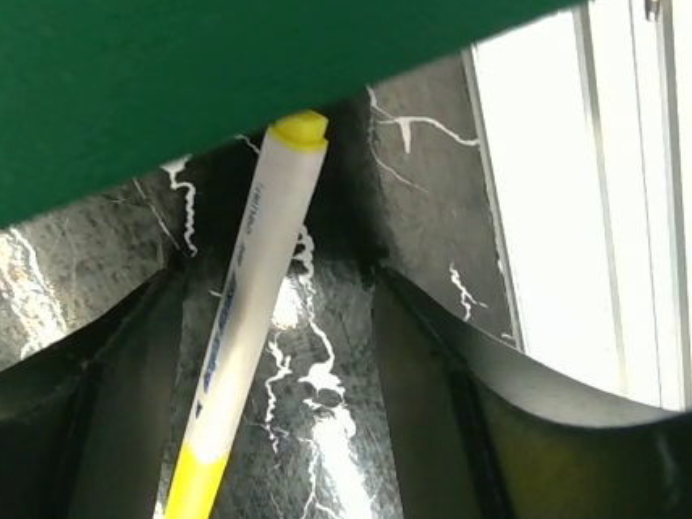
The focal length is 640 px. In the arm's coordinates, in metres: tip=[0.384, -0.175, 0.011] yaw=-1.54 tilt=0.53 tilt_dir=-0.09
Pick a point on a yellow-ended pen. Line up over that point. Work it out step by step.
Yellow-ended pen: pixel (249, 290)
Going straight down, the gripper lands at: (272, 281)
Gap right in the picture ≈ -0.005 m
Gap up in the picture ≈ 0.003 m
Picture right, in the arm's axes = (cos(yaw), sin(yaw)) = (cos(-1.54), sin(-1.54)) = (0.031, -1.000)
Picture up, in the arm's axes = (-sin(yaw), cos(yaw)) = (1.000, 0.031)
Move = gap right × picture right + gap up × picture up = -0.005 × (0.031, -1.000) + 0.003 × (1.000, 0.031) = (0.003, 0.005) m
Target = tip + move = (0.384, -0.175) + (0.003, 0.005) = (0.387, -0.170) m
Length of the move = √(0.003² + 0.005²) = 0.006 m
Lined up before the move (within 0.02 m)? 0.006 < 0.02, so yes
